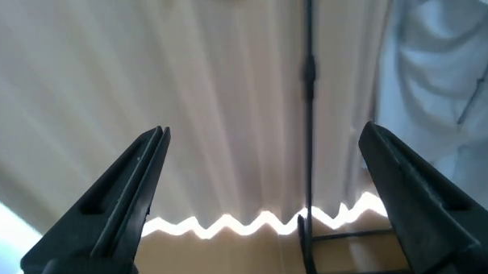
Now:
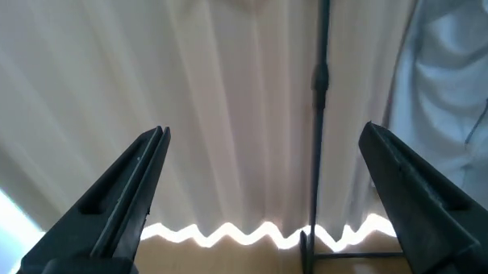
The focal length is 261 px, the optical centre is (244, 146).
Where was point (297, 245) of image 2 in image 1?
[296, 230]
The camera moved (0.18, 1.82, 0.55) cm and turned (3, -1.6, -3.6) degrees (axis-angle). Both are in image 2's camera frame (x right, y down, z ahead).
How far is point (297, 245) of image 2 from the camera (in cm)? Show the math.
Match in image 1: (296, 230)
Lens distortion: small
With the camera's turn undone = (296, 230) rotated by (-3, 1.6, 3.6) degrees = (299, 249)
Shift in y = 249 - 245 = 4 px, too small to triangulate
Estimated depth ≈ 95.6 cm
